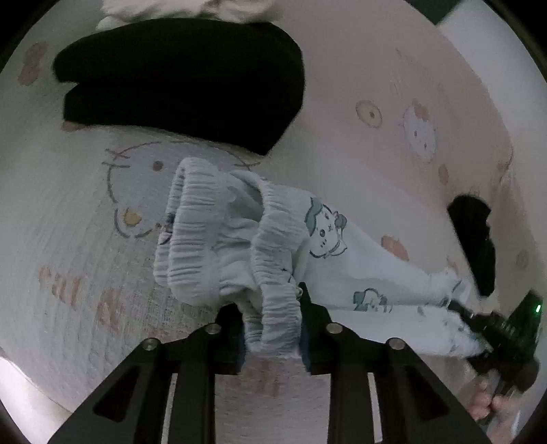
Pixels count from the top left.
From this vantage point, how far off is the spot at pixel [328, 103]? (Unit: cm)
31.5 centimetres.

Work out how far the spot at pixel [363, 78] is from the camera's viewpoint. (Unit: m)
0.339 metres.

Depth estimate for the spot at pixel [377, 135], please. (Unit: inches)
13.1 inches.

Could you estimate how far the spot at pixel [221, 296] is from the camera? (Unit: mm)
85 millimetres.

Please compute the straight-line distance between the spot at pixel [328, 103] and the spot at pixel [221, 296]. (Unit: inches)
14.4 inches.

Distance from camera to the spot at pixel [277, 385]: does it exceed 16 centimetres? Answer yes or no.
No.

